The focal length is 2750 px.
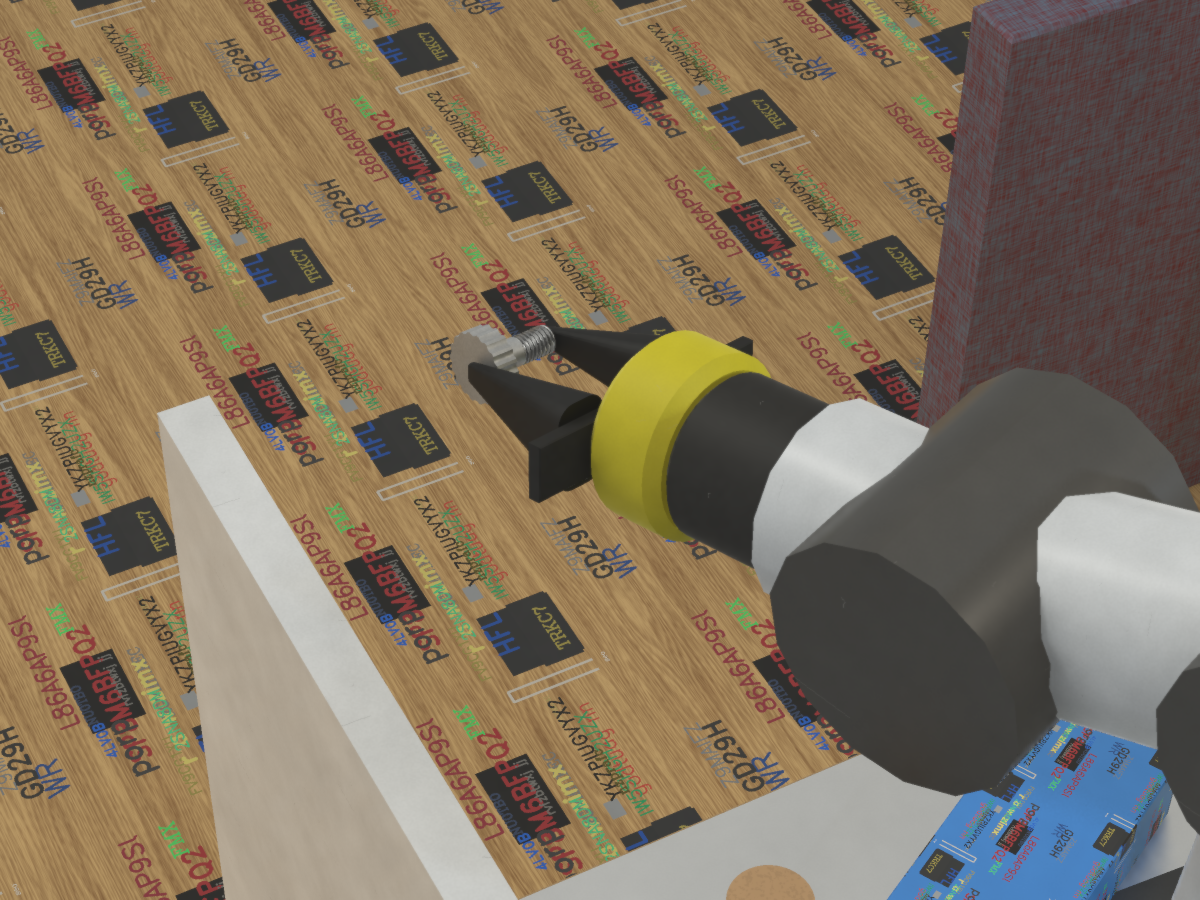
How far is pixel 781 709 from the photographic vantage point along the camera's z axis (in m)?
2.539

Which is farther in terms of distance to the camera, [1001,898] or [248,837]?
[1001,898]

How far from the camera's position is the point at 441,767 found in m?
2.486

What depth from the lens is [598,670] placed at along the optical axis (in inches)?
101.13

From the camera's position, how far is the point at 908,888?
4.058 feet

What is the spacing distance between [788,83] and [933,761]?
2.371 meters

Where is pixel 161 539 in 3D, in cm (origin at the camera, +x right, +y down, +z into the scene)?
(-42.7, 8.7, 267.7)

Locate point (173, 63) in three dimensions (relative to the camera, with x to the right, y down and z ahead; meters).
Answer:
(-0.498, -0.451, 3.206)

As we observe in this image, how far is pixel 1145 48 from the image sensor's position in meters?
2.257

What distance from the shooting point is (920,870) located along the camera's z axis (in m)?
1.244

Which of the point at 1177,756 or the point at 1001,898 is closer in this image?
the point at 1177,756

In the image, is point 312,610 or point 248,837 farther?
point 248,837

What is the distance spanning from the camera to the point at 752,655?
258.4 cm

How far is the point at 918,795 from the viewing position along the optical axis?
1.329m

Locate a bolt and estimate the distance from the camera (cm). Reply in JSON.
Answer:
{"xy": [497, 351], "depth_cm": 101.8}

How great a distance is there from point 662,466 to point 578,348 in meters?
0.101

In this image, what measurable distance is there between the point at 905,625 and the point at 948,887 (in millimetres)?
410

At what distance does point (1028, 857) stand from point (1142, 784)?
0.235ft
